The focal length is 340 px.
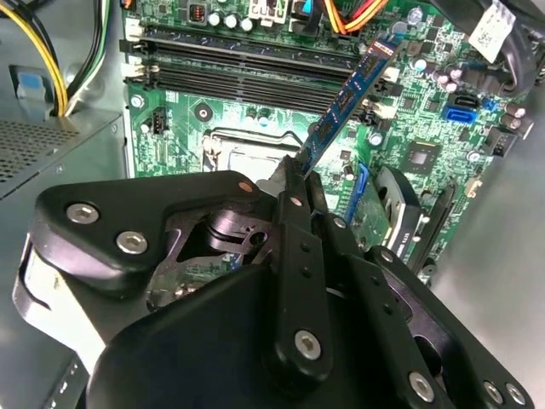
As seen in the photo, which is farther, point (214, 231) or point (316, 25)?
point (316, 25)

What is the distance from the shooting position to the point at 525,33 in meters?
0.131

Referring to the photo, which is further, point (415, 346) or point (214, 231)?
point (214, 231)

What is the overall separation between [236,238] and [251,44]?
120 mm

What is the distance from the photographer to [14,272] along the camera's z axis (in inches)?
5.94

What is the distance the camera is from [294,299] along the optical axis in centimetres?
7.5

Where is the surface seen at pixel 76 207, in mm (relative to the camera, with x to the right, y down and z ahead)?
(-43, 1, 74)

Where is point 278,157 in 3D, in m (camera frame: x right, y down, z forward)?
(0.004, -0.030, 0.229)

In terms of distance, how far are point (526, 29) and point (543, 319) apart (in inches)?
5.57

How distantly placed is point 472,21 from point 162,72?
16.3 cm

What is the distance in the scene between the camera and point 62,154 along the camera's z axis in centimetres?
17.6

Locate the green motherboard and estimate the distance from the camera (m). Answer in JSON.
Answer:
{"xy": [426, 112], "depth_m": 0.210}

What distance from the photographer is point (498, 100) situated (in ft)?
0.663

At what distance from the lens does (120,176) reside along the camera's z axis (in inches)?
9.86

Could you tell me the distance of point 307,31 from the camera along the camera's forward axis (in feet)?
0.550

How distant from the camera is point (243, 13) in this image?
18.1 cm

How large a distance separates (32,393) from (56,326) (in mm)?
147

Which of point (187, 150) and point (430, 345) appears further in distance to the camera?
point (187, 150)
